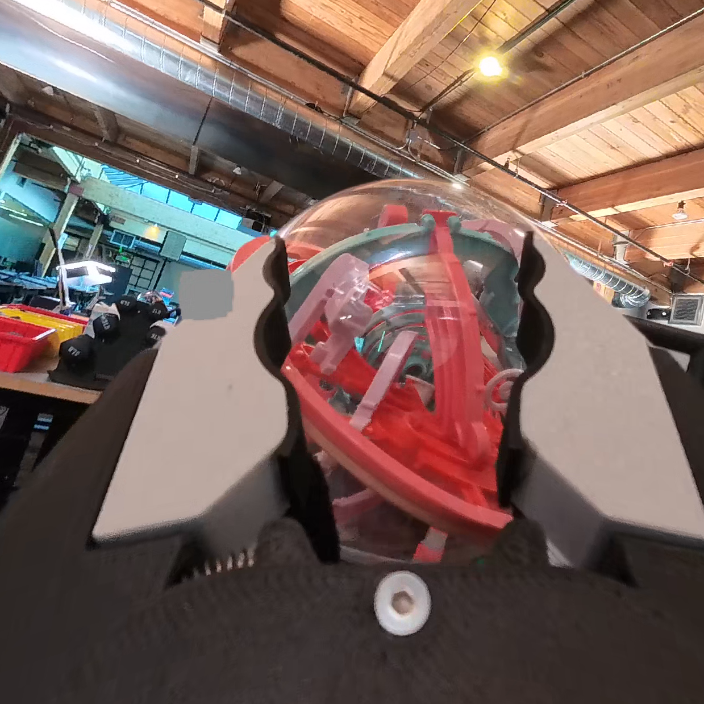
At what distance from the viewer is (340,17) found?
3.146 meters

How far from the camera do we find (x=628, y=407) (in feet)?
0.242

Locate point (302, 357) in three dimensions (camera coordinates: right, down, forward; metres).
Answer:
(-0.013, 0.000, 0.140)

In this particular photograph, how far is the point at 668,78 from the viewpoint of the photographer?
2.247 m

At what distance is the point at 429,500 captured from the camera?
11.7 centimetres

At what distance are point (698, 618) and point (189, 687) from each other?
0.054 meters

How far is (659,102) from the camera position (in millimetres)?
2895

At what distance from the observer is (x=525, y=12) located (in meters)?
2.516

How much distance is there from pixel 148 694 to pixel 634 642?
1.86 inches

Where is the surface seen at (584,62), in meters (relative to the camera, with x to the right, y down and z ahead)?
(1.635, -2.035, 2.753)

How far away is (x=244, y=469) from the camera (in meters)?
0.073

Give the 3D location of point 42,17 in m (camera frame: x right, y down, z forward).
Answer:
(-2.199, -2.438, 3.255)

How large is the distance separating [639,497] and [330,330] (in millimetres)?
96

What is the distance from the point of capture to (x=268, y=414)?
0.080 m

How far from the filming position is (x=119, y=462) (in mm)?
76
